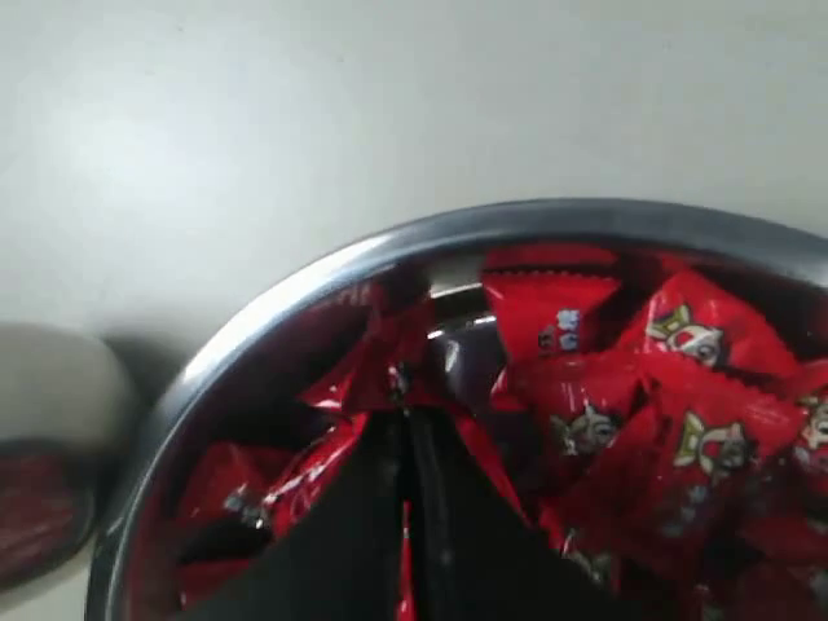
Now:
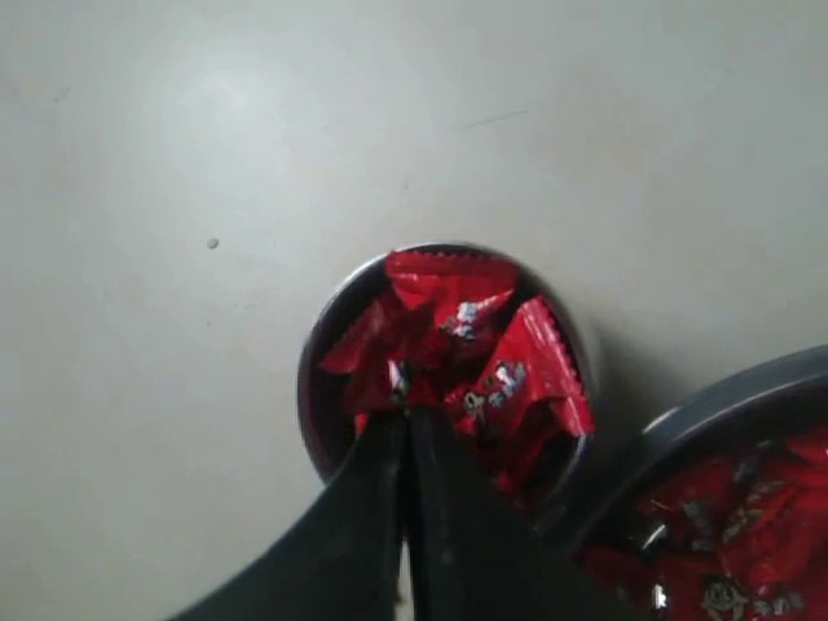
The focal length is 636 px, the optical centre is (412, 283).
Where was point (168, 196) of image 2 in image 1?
out of view
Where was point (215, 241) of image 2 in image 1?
out of view
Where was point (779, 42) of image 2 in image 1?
out of view
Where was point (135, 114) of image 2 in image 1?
out of view
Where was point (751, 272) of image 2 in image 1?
[265, 232]
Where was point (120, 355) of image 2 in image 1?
out of view
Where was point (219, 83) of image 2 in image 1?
out of view
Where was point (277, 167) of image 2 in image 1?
out of view
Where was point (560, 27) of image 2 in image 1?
[30, 41]
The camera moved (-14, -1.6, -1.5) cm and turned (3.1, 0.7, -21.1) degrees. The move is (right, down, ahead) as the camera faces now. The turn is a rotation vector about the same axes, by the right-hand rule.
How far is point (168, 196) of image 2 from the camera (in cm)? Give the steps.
Same point in image 1: out of view, so can't triangulate
Depth: about 25.8 cm
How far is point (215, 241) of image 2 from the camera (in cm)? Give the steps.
Same point in image 1: out of view, so can't triangulate
Depth: about 24.9 cm
